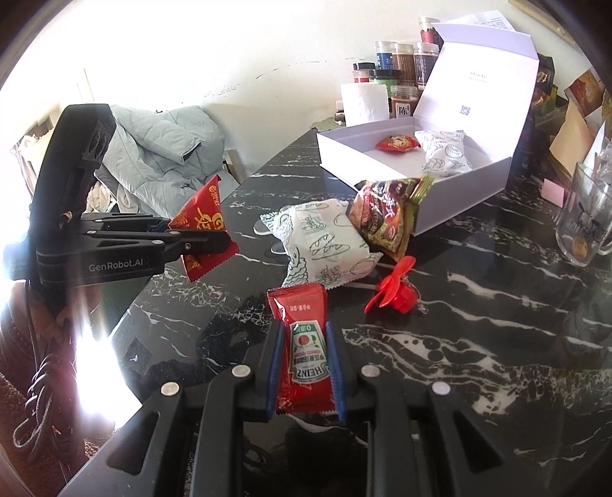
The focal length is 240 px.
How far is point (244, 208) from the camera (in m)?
0.331
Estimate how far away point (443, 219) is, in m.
0.233
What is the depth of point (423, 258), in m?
0.208
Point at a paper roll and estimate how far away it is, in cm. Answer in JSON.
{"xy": [366, 101], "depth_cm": 34.1}
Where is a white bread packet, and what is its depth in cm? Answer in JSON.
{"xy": [326, 249], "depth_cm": 17.8}
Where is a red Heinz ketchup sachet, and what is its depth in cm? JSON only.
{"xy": [305, 390], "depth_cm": 9.7}
